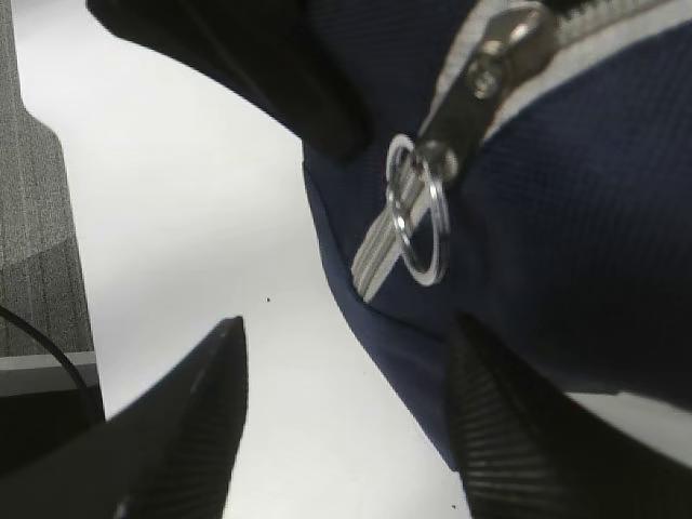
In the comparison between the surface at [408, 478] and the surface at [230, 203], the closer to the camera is the surface at [408, 478].
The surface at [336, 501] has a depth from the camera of 25.0 cm.
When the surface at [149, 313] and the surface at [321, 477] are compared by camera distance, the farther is the surface at [149, 313].
